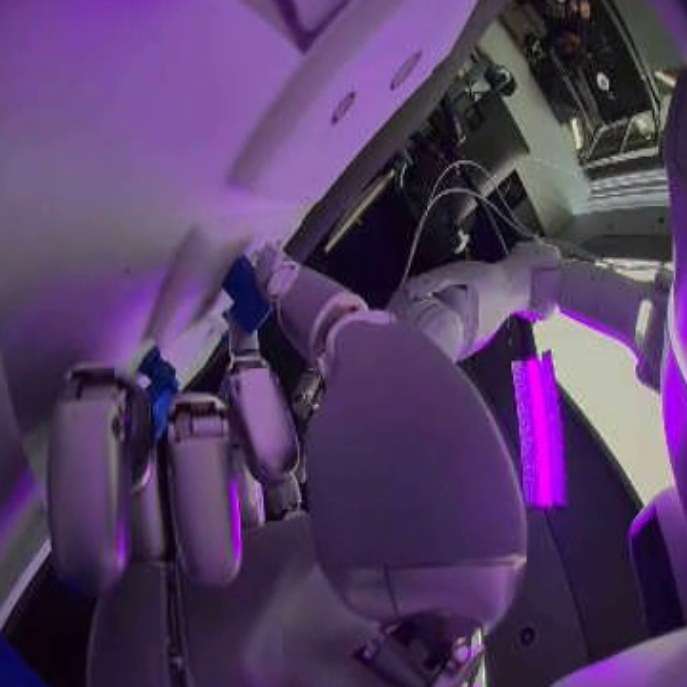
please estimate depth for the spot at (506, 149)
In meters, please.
I'd estimate 1.048 m.

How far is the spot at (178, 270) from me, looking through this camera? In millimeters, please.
Maybe 79 mm.

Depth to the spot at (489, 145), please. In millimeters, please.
Around 1076 mm.

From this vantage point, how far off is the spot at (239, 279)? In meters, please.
Looks like 0.113 m.

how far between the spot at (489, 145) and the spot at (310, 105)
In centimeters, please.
About 146.5 cm, straight-line.

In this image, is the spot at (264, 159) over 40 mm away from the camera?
yes

